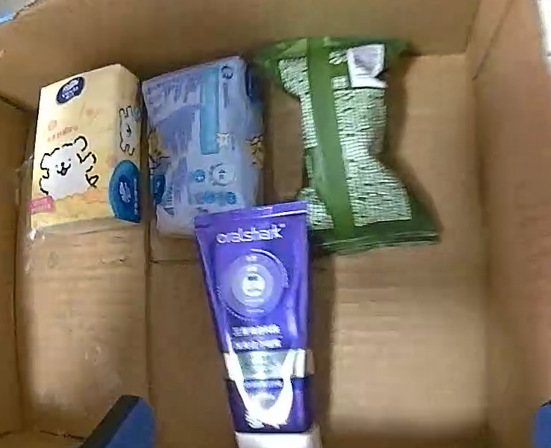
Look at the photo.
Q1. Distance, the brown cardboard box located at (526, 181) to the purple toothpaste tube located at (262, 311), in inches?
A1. 5.3

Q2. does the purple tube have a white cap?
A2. yes, it does

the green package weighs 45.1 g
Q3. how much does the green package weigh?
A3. the green package weighs 45.1 g.

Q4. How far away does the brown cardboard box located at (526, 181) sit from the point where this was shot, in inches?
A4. 6.4

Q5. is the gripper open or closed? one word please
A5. open

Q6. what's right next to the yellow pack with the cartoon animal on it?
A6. a blue and white packet is right next to the yellow pack.

